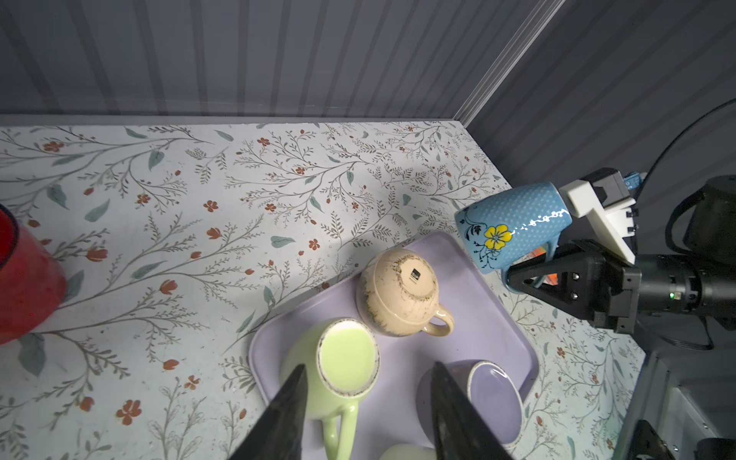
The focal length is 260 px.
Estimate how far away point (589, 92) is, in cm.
58.4
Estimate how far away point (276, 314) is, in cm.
30.8
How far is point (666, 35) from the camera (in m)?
0.483
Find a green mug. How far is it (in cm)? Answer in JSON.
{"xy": [335, 349], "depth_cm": 21.4}
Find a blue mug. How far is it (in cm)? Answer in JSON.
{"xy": [517, 221], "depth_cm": 27.5}
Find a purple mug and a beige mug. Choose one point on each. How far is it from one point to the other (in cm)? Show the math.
Purple mug: at (492, 391), depth ≈ 27.5 cm
Beige mug: at (397, 294), depth ≈ 28.7 cm
Difference in the image plane ≈ 13.7 cm
Depth difference = 28.7 - 27.5 = 1.2 cm
Straight-line distance = √(difference in the image plane² + depth difference²) = √(13.7² + 1.2²) = 13.8 cm
